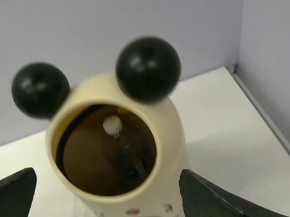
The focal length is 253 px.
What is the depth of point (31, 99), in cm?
30.0
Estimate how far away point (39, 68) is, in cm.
30.2
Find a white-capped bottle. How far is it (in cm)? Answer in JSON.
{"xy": [111, 125], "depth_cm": 42.1}
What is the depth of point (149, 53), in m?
0.255
